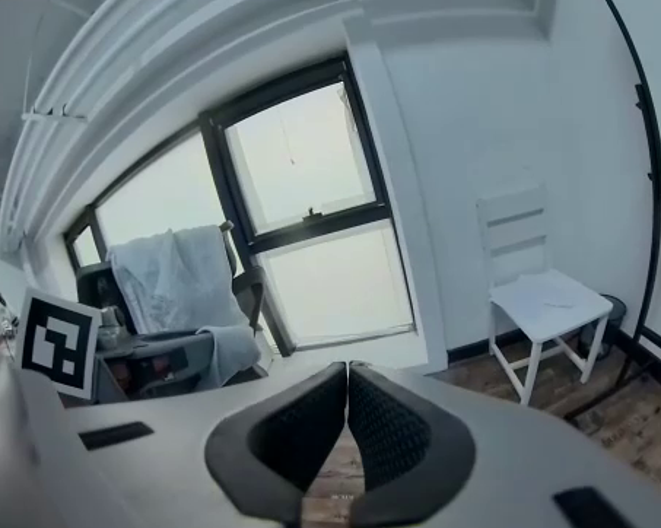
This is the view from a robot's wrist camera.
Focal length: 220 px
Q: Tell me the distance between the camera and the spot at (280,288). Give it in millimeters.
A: 1462 mm or so.
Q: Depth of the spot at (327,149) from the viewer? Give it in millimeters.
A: The spot at (327,149) sits about 1137 mm away.
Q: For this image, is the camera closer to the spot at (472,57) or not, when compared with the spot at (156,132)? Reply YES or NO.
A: YES
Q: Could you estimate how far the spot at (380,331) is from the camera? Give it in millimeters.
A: It's 1436 mm away.
